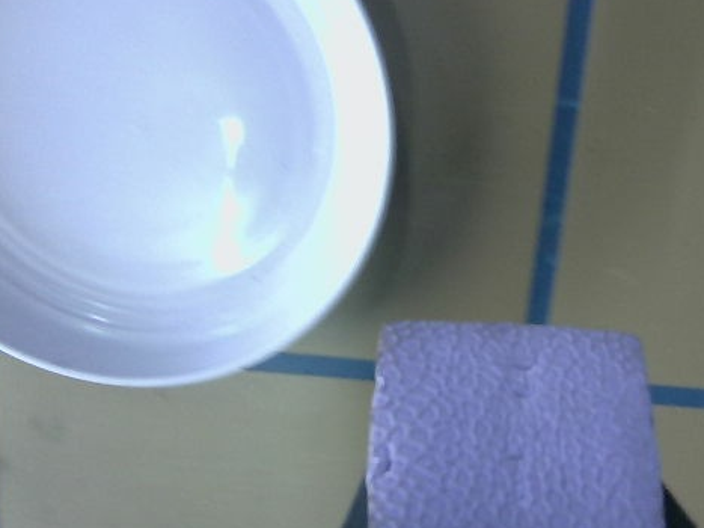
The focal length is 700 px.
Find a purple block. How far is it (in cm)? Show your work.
Position in the image: (514, 460)
Edge pixels: (371, 440), (658, 464)
Size in pixels = √((658 - 371)² + (464 - 440)²) = 288 px
True size ≈ 5.2 cm
Distance = focal length × true size / size in pixels = 700 × 5.2 / 288 = 12.6 cm
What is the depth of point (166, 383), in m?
0.273
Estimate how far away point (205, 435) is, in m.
0.310
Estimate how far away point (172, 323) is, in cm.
28.4
